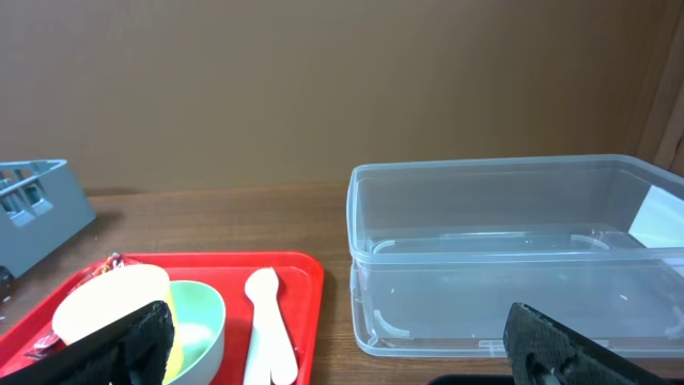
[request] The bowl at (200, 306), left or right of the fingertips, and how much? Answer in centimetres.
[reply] 13.0 cm to the left
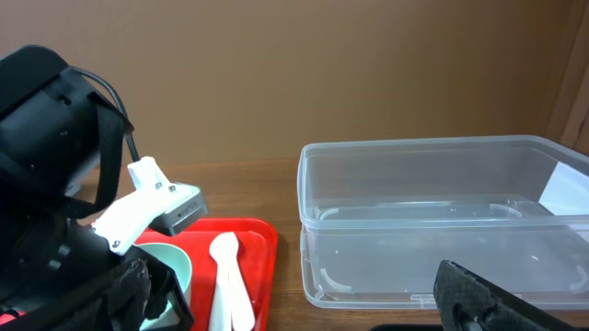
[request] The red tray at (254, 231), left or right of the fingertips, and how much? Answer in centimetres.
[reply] 5.2 cm to the left
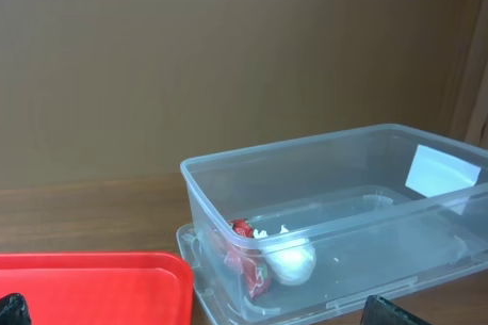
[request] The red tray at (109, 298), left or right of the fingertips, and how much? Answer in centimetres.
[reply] 8.9 cm to the left
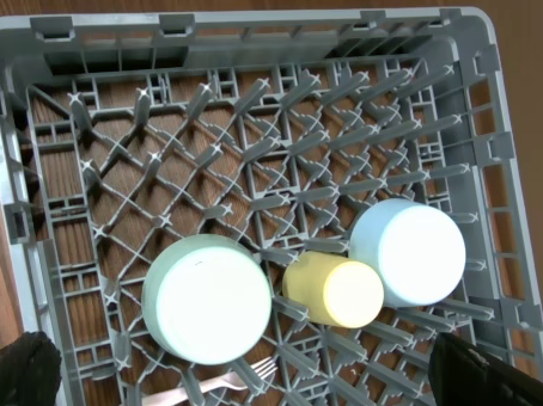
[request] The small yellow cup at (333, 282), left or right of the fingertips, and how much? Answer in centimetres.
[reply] 7.6 cm to the right
